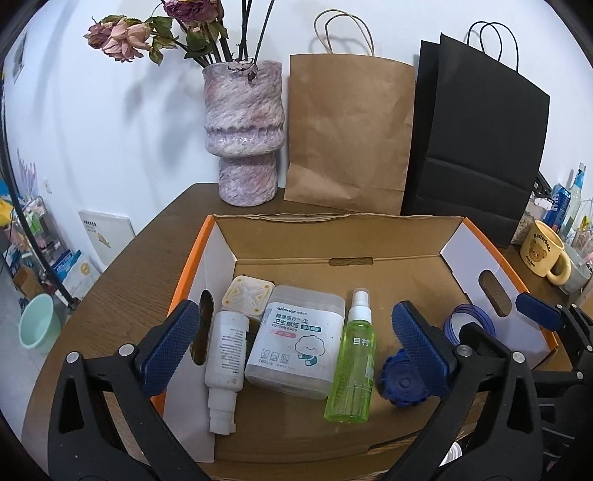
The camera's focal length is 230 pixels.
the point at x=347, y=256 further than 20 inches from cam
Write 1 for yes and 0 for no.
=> 0
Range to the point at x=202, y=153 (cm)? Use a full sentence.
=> The distance from the camera to the point at x=202, y=153 is 44.4 centimetres.
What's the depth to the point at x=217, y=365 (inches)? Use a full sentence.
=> From where the picture was taken, the point at x=217, y=365 is about 5.2 inches away.
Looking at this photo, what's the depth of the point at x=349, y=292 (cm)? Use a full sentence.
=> The camera sees the point at x=349, y=292 at a depth of 23.8 centimetres.
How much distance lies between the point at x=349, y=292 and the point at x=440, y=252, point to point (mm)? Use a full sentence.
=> The distance separating the point at x=349, y=292 and the point at x=440, y=252 is roughly 162 millimetres.
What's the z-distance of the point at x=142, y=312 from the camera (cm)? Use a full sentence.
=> The depth of the point at x=142, y=312 is 19.9 centimetres.
